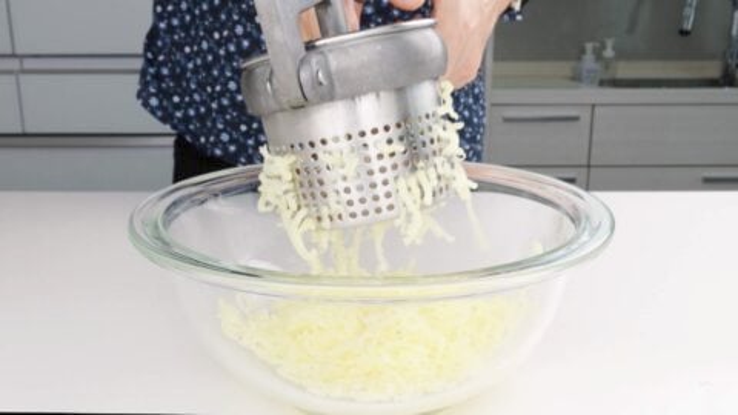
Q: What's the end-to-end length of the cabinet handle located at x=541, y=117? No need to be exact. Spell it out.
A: twenty-eight centimetres
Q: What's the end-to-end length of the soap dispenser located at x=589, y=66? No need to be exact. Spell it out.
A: seventeen centimetres
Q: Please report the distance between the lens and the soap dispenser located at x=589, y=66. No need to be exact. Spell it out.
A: four hundred eighty-four centimetres
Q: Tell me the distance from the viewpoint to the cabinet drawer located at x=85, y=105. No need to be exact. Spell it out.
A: four hundred forty-six centimetres
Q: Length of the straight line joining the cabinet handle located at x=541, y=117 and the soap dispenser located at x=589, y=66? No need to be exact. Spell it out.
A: thirty-seven centimetres
